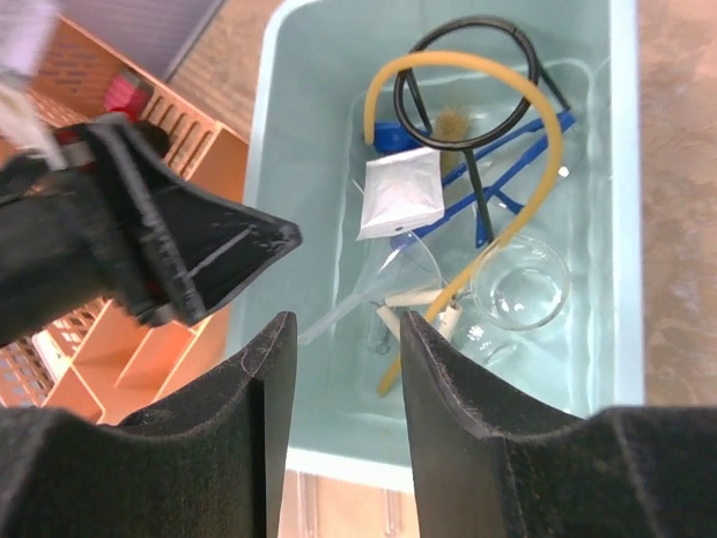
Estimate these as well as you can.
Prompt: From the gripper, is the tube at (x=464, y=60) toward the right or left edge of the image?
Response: Right.

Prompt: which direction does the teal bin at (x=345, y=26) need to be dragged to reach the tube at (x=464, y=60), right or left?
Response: Right.

